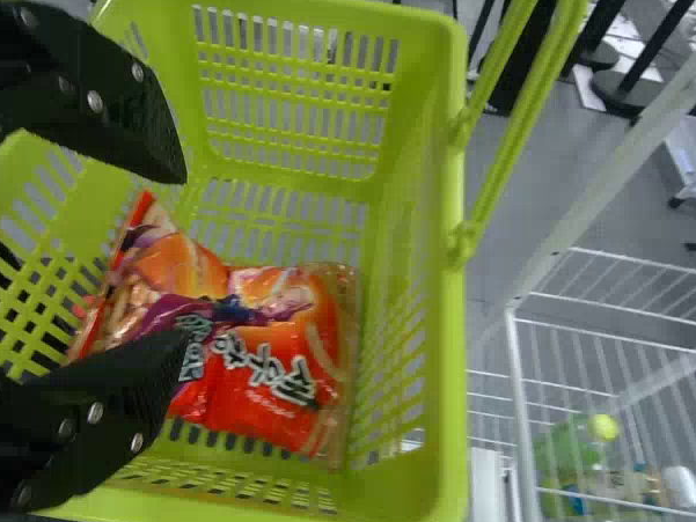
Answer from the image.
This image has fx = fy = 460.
**depth check: the surface at 566,171 vs the surface at 4,500, which is farther**
surface at 566,171

**Need depth of the surface at 554,126 from the camera. In m, please. Roughly is fine. Number only.**
2.0

**Depth reading at the surface at 569,197 (m)? Roughly is fine. Number only.**
1.7

**Out of the surface at 595,156 and the surface at 616,241, which is closer in?**
surface at 616,241

**How far is the surface at 595,156 to the surface at 4,500 (m)? Roughly is fine. Number only.**
2.1

